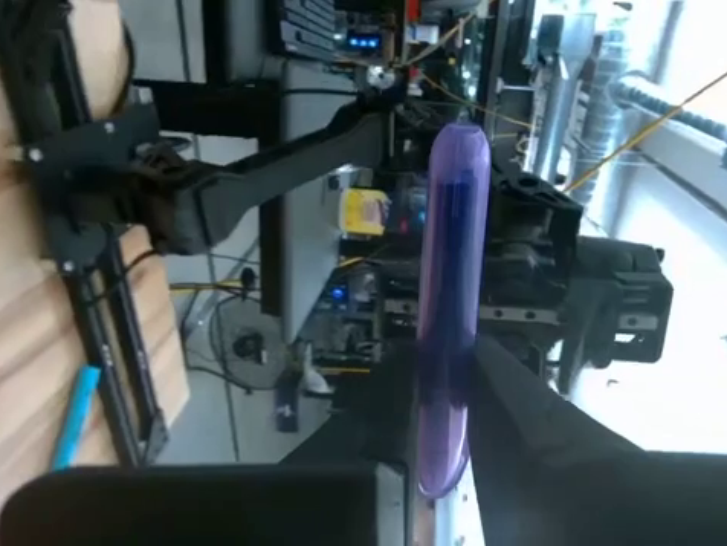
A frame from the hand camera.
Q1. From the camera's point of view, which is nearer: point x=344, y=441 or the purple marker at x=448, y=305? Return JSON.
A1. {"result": "point x=344, y=441"}

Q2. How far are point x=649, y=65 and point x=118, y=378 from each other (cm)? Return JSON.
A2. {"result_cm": 470.1}

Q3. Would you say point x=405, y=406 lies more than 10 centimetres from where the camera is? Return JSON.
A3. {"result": false}

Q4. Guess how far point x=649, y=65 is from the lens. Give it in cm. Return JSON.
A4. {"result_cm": 398.5}

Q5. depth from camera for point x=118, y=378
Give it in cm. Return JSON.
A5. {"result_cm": 60.0}

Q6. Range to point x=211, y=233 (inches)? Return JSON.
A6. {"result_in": 18.5}

